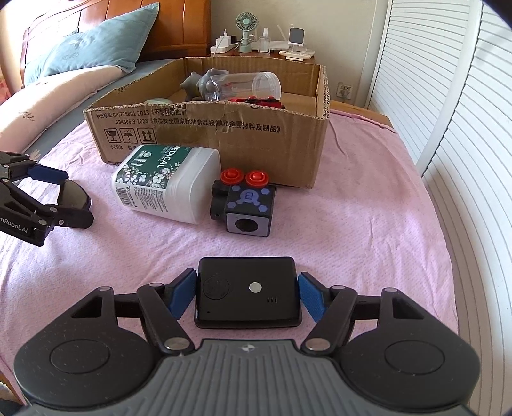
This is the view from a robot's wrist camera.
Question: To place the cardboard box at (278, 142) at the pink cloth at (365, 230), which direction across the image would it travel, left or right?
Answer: right

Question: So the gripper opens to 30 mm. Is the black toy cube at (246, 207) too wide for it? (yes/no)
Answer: yes

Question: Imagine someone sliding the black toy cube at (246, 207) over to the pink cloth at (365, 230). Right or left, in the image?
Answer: right

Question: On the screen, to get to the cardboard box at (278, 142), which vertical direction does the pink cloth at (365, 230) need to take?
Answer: up

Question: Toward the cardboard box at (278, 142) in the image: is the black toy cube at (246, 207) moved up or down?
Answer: up

